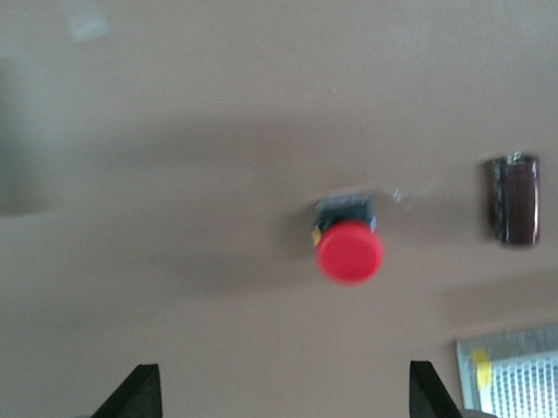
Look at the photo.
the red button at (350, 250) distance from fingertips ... 9.3 cm
